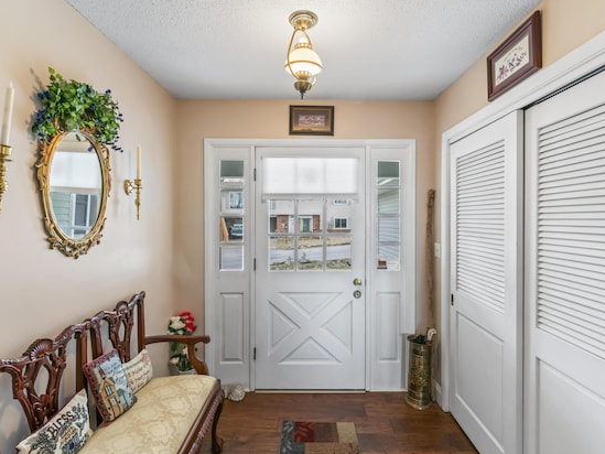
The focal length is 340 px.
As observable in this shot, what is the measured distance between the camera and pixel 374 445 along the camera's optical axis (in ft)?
7.34

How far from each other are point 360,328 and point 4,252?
2433mm

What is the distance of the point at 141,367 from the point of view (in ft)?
6.65

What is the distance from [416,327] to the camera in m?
2.90

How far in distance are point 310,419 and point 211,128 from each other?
2.43 metres

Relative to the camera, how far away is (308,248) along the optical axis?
2961 mm

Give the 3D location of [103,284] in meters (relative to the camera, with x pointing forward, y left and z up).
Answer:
(1.93, 1.10, -0.32)

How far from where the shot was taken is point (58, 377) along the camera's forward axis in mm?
1495

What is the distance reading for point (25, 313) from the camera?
142 centimetres

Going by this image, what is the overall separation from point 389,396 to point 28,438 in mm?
2442

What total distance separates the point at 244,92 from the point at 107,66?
3.29 feet

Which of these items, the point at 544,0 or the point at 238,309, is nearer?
the point at 544,0

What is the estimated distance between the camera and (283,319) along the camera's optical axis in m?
2.98

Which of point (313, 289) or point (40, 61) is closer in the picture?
point (40, 61)

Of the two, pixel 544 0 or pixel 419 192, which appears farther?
pixel 419 192

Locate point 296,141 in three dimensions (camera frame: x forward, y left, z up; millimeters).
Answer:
(2885, 44, 719)

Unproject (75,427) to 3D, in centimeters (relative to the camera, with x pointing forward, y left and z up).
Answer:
(145, 94, -83)

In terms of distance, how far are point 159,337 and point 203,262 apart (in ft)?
2.61

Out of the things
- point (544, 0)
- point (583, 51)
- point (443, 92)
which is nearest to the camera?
point (583, 51)

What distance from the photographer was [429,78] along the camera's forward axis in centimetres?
245

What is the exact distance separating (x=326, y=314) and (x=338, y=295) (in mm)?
192

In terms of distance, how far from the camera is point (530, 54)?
1591 mm

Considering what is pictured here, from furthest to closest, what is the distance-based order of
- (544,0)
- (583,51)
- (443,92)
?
(443,92)
(544,0)
(583,51)
